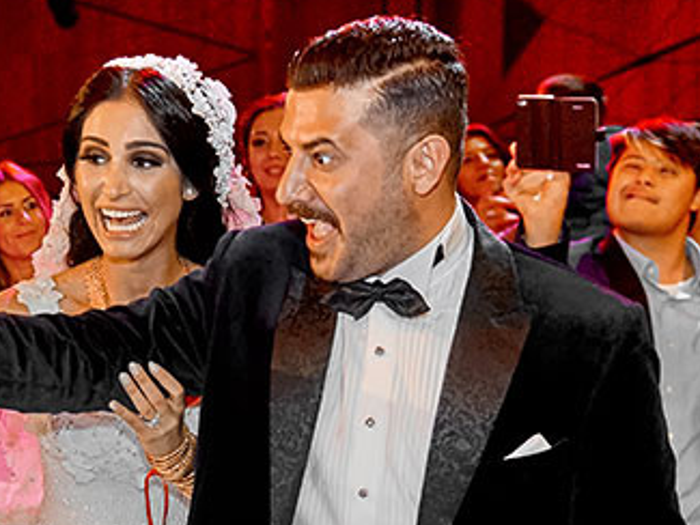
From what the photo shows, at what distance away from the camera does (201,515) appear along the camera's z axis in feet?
8.13

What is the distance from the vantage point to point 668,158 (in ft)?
12.2

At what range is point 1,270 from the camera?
5.10 metres

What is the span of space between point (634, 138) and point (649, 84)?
6.00m

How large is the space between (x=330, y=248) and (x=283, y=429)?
1.03 ft

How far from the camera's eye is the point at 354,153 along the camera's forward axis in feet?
8.21

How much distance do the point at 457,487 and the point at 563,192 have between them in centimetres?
179

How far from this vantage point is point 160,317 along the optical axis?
2708 mm

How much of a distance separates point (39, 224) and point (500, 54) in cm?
570

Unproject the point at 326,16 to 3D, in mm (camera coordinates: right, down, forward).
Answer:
(-199, -1779, 11130)

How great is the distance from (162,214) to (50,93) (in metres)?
10.8

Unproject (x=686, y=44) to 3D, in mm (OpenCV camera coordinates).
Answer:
(1946, -1273, 9488)

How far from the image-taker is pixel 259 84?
11936mm

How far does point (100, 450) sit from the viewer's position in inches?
127

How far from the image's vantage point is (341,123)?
98.2 inches

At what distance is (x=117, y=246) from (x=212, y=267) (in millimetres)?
628

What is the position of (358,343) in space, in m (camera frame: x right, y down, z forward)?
(0.01, 0.14, 2.56)

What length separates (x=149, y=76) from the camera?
3294 millimetres
